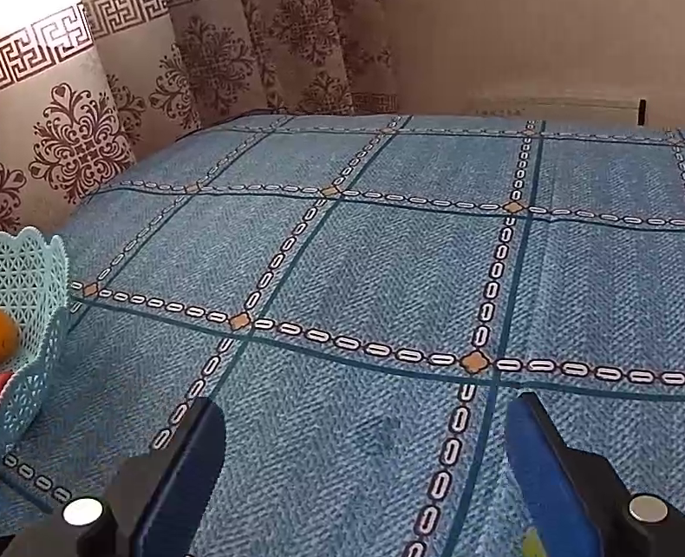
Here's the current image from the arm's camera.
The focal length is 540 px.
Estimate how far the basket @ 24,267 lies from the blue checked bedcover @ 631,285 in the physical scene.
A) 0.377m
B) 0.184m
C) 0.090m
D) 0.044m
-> A
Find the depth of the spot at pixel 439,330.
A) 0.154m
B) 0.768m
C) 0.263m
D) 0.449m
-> C
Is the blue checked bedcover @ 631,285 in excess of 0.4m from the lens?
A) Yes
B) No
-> B
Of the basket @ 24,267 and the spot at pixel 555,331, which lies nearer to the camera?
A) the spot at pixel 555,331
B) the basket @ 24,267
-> A
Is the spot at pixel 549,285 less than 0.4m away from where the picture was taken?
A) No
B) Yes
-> B
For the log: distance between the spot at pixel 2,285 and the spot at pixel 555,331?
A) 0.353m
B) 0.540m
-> A
